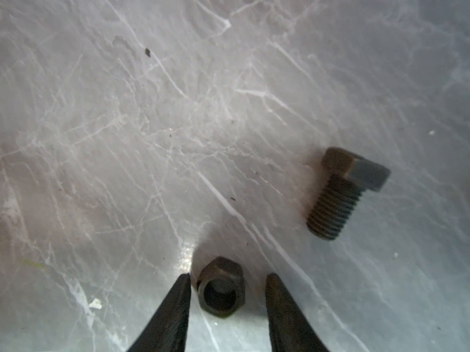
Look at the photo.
Which of the black nut at (x=221, y=290) and the black screw at (x=356, y=174) is at the front, depth-wise? Reply in plain English.
Answer: Pretty sure it's the black screw.
I'm curious how wide the black nut at (x=221, y=290) is. Reply in plain English.
Answer: Approximately 2.1 cm.
Please compute the straight-line distance between the black nut at (x=221, y=290) and the black screw at (x=356, y=174). Reply in plain English.
Answer: The distance is about 7.5 cm.
